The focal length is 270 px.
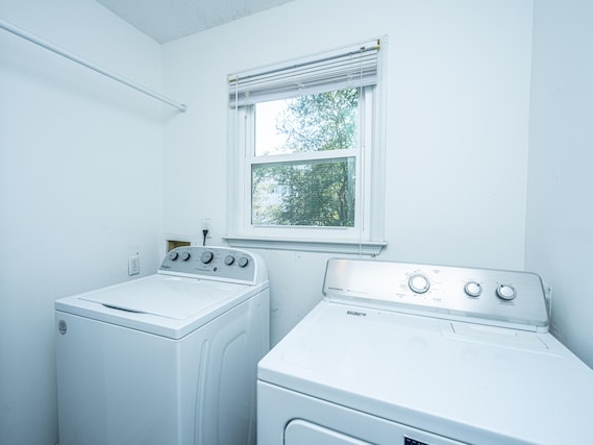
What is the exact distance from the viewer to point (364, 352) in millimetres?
718

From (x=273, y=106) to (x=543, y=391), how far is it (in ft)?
5.30

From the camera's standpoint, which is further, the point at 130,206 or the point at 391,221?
the point at 130,206

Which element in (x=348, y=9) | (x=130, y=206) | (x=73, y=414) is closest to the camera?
(x=73, y=414)

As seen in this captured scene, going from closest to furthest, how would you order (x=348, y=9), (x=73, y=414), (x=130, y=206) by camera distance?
(x=73, y=414) < (x=348, y=9) < (x=130, y=206)

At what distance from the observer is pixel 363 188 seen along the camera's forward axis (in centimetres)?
138

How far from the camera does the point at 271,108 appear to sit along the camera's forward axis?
1.61 metres

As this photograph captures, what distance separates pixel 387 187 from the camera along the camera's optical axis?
1.29 meters

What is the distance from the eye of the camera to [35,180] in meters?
1.16

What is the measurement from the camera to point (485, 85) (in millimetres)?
1148

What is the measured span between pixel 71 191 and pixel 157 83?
0.95m

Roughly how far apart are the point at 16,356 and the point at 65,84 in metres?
1.27

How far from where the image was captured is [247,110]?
1649 millimetres

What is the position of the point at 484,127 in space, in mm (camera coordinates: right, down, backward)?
(792, -403, -1154)

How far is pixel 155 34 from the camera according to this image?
1.69 metres

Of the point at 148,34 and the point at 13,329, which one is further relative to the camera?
the point at 148,34

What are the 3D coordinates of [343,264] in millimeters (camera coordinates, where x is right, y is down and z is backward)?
(198, 178, -1145)

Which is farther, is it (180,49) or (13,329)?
(180,49)

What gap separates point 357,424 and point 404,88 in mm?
1314

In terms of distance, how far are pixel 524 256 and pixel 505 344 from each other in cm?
50

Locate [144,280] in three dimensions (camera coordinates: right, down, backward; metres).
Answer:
(-0.78, 0.30, -1.33)

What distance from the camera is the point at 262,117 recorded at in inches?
64.5

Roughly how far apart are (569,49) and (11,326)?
233cm
